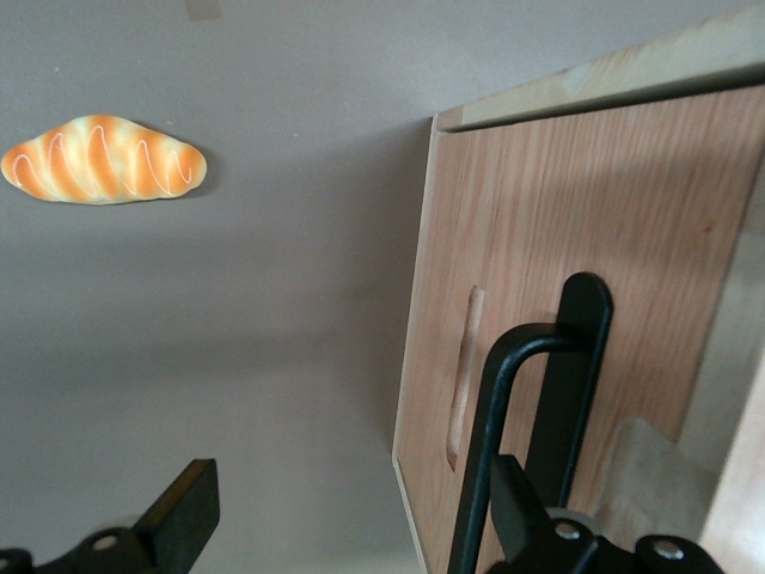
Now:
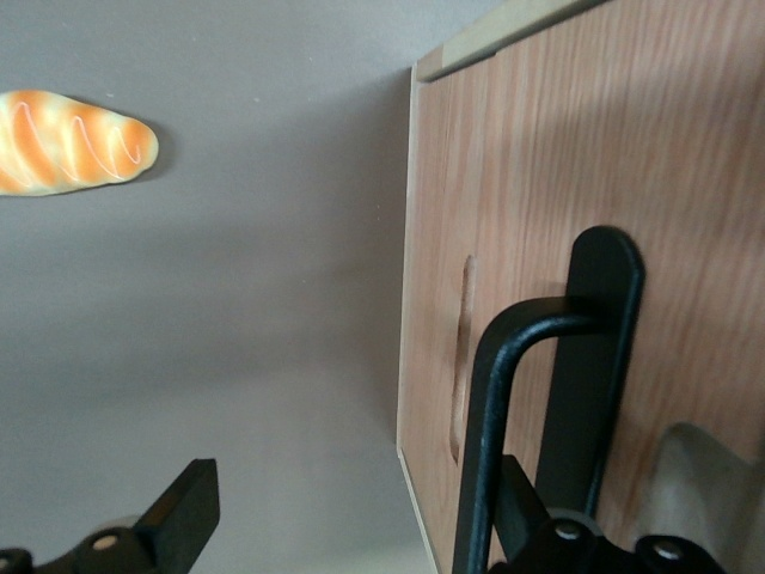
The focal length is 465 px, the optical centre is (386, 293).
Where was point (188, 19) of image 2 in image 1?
[244, 64]
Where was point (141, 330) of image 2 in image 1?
[171, 330]
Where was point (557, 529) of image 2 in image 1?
on the gripper
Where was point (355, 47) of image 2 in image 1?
[385, 96]
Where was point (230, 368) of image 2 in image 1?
[247, 371]
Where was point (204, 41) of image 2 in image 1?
[256, 82]
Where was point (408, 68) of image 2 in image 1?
[429, 118]
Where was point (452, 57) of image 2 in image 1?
[471, 119]
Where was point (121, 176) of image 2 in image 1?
[172, 192]
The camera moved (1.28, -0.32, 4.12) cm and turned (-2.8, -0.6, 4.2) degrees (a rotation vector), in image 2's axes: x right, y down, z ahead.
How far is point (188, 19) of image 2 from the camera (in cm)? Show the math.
In image 1: (244, 64)
Lens distortion: small
Without the rotation = (244, 64) rotated by (2.8, 0.6, -4.2) degrees = (228, 47)
Shift in x = 228 - 188 = 40 px
Pixels from centre = 228 - 386 = -158 px
Depth = (focal length × move right - pixels from centre × move ahead) / shift = (465 × 1.28 - (-158) × 4.12) / 40 = (595.2 - (-650.96)) / 40 = 1246.16 / 40 = 31.2 cm
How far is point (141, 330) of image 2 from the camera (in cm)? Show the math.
In image 1: (171, 330)
Lens distortion: small
Without the rotation = (171, 330) rotated by (2.8, 0.6, -4.2) degrees = (180, 322)
Shift in x = 180 - 141 = 39 px
Pixels from centre = 180 - 386 = -206 px
Depth = (focal length × move right - pixels from centre × move ahead) / shift = (465 × 1.28 - (-206) × 4.12) / 39 = (595.2 - (-848.72)) / 39 = 1443.92 / 39 = 37.0 cm
